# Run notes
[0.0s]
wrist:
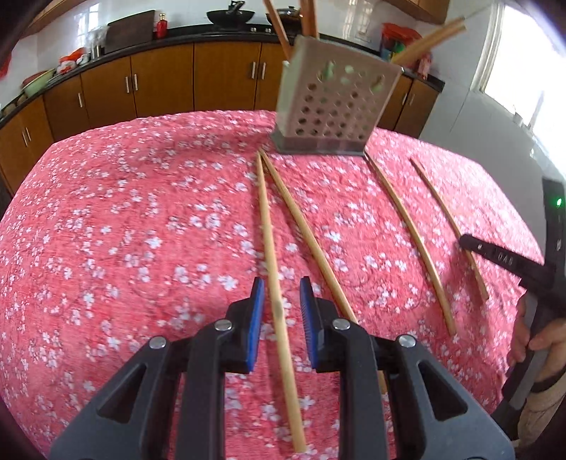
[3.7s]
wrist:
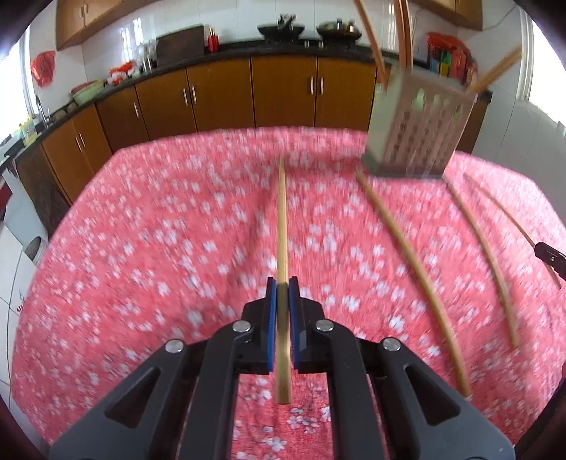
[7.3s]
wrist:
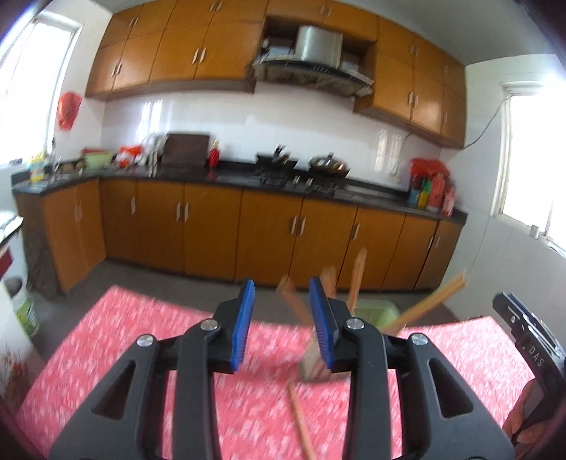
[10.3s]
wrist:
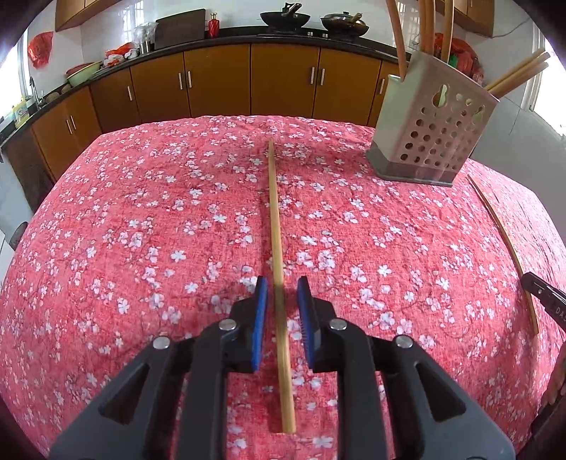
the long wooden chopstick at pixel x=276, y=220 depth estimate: 165 mm
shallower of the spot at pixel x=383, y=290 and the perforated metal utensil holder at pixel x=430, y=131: the spot at pixel x=383, y=290
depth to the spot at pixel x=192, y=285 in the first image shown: 136 mm
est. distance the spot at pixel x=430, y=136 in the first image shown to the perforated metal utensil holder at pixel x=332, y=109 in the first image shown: 1980 mm
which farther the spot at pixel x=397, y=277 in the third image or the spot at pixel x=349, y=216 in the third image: the spot at pixel x=397, y=277 in the third image
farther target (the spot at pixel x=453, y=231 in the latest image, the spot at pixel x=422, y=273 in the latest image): the spot at pixel x=453, y=231 in the latest image
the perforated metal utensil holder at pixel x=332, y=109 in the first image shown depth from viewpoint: 216 mm
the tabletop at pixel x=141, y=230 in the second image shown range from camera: 194 mm
